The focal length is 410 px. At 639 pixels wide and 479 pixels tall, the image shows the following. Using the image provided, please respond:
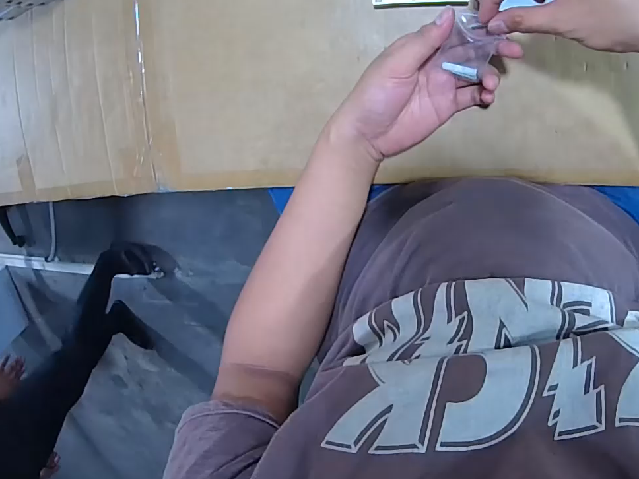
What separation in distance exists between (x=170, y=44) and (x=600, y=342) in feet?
1.57

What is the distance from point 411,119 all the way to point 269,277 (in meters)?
0.19

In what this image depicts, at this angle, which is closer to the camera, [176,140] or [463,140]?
[463,140]

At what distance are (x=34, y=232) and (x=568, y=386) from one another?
2.12m

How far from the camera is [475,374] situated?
218mm

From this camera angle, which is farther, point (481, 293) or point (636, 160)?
point (636, 160)

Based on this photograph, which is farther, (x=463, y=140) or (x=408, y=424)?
(x=463, y=140)

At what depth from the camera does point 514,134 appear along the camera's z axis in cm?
34.2

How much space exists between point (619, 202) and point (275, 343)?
386 mm

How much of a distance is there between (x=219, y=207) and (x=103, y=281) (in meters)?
0.51

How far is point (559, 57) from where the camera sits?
300mm

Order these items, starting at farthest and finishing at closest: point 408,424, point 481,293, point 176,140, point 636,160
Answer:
point 176,140 > point 636,160 > point 481,293 > point 408,424

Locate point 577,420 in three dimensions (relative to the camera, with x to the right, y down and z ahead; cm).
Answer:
(13.9, 10.6, 17.9)

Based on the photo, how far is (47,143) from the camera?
19.14 inches

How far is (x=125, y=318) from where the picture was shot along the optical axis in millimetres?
1491

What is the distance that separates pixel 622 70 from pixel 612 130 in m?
0.06

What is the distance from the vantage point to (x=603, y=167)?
1.079ft

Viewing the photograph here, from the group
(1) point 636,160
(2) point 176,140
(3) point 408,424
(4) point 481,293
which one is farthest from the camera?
(2) point 176,140

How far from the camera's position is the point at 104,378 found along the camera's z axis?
2058mm

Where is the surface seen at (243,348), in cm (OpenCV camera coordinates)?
(-7.5, 10.4, 37.9)

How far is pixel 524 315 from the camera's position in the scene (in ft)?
0.77

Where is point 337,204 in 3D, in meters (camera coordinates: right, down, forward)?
(0.015, -0.030, 0.356)

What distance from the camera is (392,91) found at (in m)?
0.30
